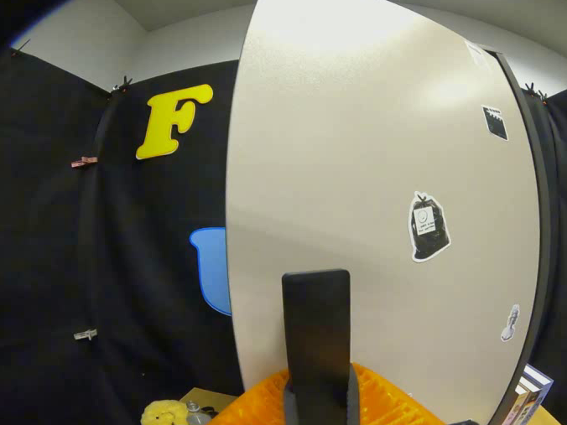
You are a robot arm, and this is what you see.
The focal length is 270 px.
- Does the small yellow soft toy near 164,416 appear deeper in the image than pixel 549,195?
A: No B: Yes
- A
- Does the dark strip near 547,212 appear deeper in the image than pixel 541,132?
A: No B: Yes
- A
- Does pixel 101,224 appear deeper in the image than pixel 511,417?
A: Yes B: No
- A
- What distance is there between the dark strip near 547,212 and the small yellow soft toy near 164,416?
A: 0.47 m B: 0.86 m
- B
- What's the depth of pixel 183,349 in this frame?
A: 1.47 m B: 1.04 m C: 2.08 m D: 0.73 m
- D
